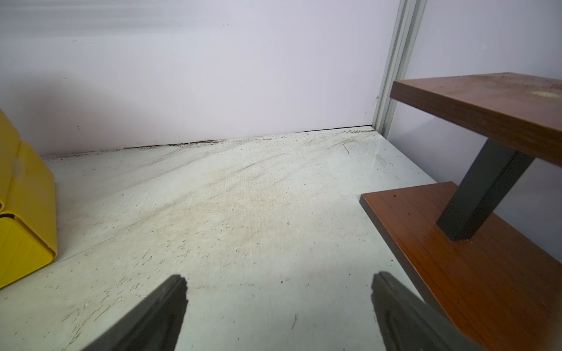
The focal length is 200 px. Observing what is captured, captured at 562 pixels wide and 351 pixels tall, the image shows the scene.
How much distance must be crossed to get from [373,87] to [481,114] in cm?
35.6

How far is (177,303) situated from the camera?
89 millimetres

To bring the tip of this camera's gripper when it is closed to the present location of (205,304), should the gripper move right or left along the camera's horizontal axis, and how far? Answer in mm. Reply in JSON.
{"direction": "left", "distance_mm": 71}

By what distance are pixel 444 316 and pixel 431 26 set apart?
408 millimetres

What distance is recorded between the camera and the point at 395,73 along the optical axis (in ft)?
1.345

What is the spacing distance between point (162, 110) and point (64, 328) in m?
0.339

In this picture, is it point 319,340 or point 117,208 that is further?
point 117,208

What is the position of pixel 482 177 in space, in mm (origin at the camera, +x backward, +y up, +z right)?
(-184, -5, 191)

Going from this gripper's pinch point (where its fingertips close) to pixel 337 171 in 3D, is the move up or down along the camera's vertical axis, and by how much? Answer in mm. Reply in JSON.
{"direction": "up", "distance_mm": 51}

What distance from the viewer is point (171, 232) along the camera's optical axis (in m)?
0.260

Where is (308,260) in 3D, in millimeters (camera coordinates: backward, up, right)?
(-226, -95, 35)

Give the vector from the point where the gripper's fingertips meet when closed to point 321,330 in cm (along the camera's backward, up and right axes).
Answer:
(-8.0, -8.1, 3.9)

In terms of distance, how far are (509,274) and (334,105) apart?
0.364 meters

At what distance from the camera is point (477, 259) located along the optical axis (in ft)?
0.669

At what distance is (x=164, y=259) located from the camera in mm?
231

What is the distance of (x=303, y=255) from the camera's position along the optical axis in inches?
9.09

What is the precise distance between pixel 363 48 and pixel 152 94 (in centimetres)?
42.9

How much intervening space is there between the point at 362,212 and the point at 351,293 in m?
0.110

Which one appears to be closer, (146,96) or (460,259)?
(460,259)

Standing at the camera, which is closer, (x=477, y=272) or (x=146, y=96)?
(x=477, y=272)

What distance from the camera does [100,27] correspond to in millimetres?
324

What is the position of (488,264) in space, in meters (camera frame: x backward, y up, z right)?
(-0.199, -0.089, 0.214)

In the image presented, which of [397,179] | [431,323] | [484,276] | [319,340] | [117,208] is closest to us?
[431,323]

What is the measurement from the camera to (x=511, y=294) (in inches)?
7.01

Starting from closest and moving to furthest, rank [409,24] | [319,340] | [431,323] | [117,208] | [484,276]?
[431,323], [319,340], [484,276], [117,208], [409,24]

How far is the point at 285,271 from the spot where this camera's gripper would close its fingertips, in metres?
0.132

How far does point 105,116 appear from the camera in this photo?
0.394 metres
